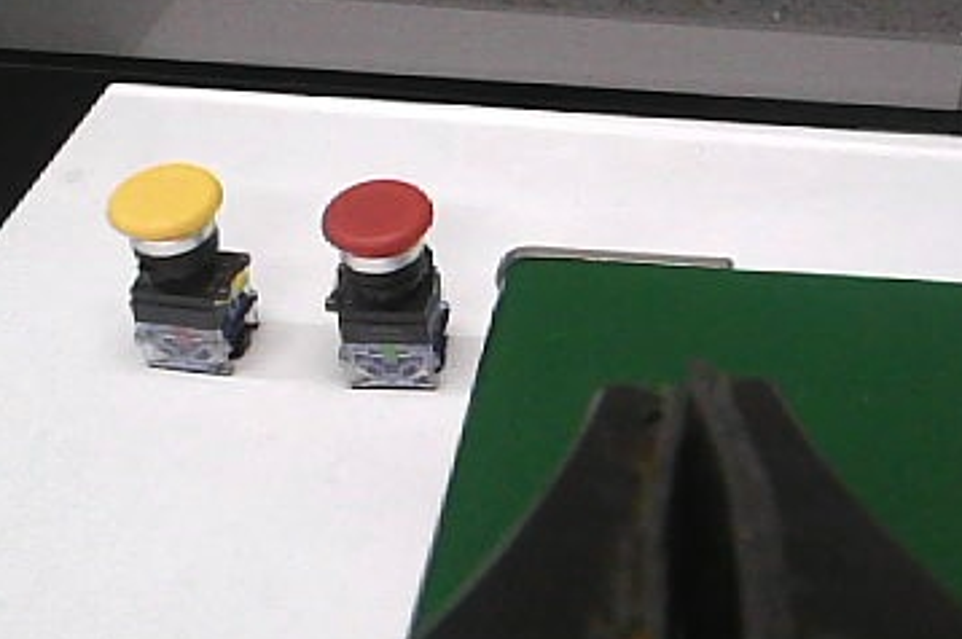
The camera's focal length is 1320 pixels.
How far into the scene is the yellow button at (170, 200), counting from the camera? 466 mm.
Can the hand, opened 80 mm, get around the red button at (380, 218)? Return a boolean. True
Looking at this photo, what's the depth of the red button at (380, 218)? 461 mm.
